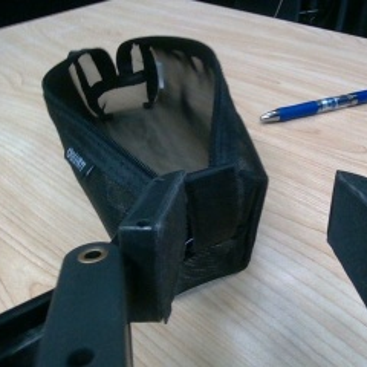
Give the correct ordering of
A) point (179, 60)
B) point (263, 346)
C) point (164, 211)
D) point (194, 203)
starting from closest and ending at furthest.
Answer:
1. point (164, 211)
2. point (194, 203)
3. point (263, 346)
4. point (179, 60)

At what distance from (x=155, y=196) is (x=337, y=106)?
10.20 inches

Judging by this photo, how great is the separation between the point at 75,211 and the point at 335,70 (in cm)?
30.7

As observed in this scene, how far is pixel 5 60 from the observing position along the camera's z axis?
42.5 centimetres

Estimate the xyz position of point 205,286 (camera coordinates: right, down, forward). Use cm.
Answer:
(1.2, 5.4, 17.2)

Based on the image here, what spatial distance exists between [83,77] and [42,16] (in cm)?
41.7

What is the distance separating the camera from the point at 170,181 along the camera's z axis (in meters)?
0.092

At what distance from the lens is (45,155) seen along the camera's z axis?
0.272 meters

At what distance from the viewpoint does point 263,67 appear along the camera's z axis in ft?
1.203

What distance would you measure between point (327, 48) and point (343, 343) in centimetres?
37.4

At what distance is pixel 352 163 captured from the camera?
235 millimetres

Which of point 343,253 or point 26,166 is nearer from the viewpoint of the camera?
point 343,253

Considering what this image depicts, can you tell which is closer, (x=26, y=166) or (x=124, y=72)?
(x=26, y=166)

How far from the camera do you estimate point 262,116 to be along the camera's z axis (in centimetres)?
27.7

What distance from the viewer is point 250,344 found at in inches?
5.84

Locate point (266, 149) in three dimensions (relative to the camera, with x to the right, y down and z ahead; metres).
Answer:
(0.066, -0.027, 0.256)

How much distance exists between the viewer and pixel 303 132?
0.881 ft
